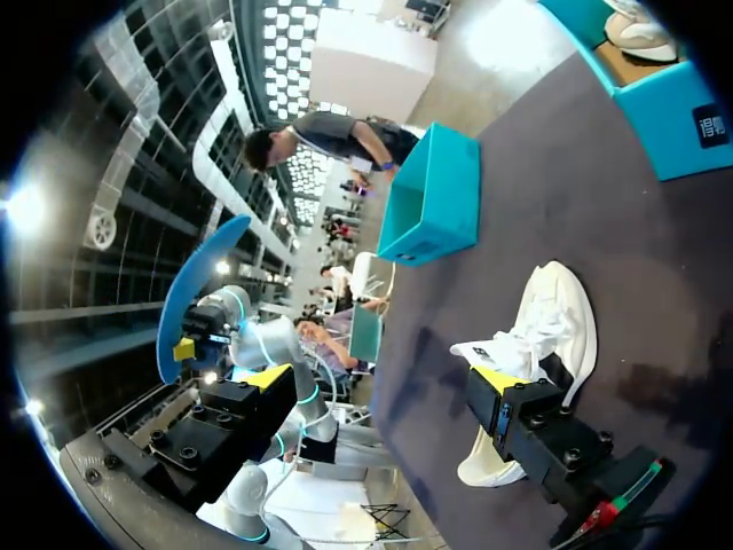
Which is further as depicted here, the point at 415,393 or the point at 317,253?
the point at 317,253

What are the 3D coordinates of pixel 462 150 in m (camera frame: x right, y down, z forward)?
(0.197, -0.324, 0.512)

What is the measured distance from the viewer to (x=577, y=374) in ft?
0.61

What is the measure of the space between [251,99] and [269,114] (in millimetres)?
891

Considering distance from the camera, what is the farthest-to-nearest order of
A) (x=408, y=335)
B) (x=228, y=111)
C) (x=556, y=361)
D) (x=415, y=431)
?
1. (x=228, y=111)
2. (x=408, y=335)
3. (x=415, y=431)
4. (x=556, y=361)

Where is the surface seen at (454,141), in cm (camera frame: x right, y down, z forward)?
(17.8, -34.9, 50.9)

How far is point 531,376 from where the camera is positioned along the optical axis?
19.0cm

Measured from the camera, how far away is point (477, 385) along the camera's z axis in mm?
96

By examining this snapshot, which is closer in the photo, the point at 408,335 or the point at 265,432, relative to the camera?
the point at 265,432

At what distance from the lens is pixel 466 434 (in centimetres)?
36.7

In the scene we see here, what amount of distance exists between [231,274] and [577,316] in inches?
305.33

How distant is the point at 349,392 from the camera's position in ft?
15.15

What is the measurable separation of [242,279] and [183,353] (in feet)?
24.95

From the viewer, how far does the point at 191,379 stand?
481.8 centimetres

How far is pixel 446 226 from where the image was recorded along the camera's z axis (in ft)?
1.56

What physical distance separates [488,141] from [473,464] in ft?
2.13

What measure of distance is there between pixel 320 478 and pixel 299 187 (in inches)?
283.34

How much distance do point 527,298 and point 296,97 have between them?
7.18 metres

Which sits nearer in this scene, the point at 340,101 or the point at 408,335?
the point at 408,335

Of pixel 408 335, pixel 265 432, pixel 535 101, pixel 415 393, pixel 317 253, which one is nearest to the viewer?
pixel 265 432

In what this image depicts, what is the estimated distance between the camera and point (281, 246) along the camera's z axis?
718.1 centimetres

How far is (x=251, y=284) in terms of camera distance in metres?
6.80

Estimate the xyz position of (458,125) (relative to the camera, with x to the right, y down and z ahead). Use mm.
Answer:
(938, -1926, 2419)
